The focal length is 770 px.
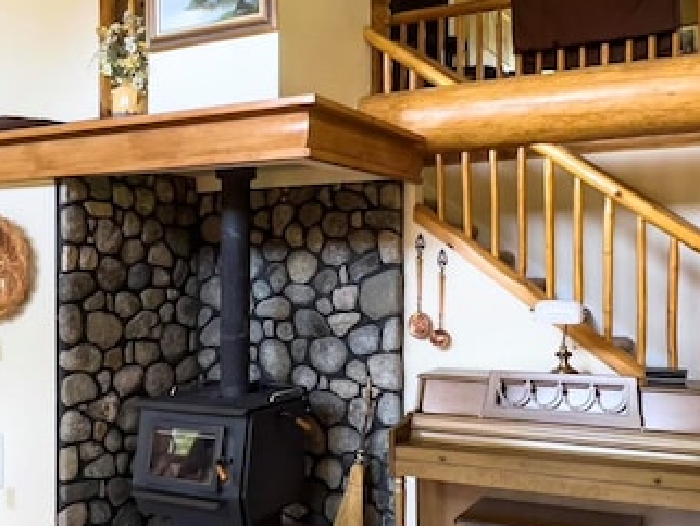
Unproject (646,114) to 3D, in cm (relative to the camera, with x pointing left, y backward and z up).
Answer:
(-137, -347, 69)

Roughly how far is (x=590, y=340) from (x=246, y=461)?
5.69ft

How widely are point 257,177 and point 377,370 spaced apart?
4.38 feet

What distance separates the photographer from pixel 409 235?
4.26m

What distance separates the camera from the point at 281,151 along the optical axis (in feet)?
10.6

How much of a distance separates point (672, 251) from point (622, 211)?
1244 mm

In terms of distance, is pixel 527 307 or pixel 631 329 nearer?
pixel 527 307

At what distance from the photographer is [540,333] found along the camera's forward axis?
386 centimetres

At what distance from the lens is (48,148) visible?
4.01m

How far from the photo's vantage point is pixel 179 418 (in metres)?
3.92

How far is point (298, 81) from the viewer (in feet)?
11.8

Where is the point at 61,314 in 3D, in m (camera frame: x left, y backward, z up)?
(1.52, -4.19, -0.27)

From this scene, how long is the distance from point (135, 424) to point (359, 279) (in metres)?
1.56

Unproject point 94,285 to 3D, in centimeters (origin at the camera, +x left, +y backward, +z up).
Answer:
(140, -434, -12)

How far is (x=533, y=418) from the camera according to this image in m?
3.44

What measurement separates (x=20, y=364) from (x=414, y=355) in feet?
7.09

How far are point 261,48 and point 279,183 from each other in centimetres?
114

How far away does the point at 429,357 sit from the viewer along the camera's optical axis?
419 centimetres

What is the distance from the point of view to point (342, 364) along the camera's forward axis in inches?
176

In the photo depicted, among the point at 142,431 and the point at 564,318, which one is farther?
the point at 142,431

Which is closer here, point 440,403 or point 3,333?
point 440,403
